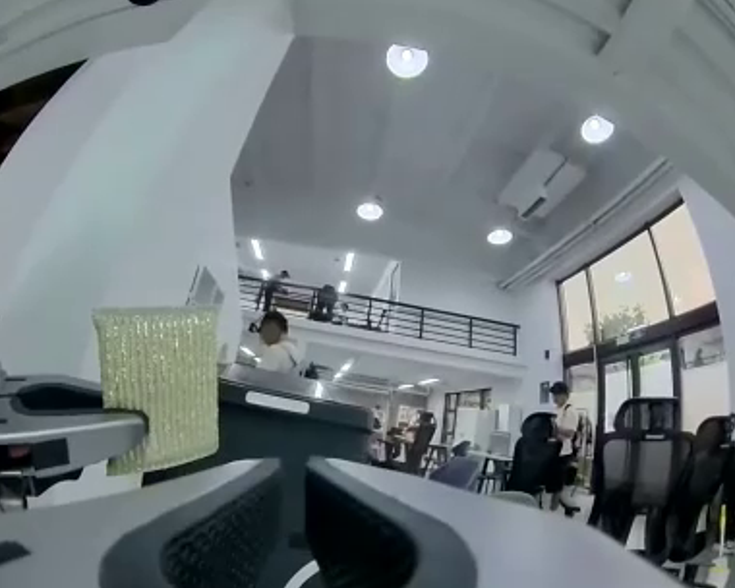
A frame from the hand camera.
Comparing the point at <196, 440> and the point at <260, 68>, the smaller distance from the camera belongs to the point at <196, 440>.
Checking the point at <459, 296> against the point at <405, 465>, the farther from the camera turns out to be the point at <459, 296>.
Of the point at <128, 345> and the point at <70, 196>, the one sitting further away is the point at <70, 196>.
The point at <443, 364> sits 6.235 meters from the camera.
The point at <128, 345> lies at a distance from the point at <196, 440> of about 0.084 meters.
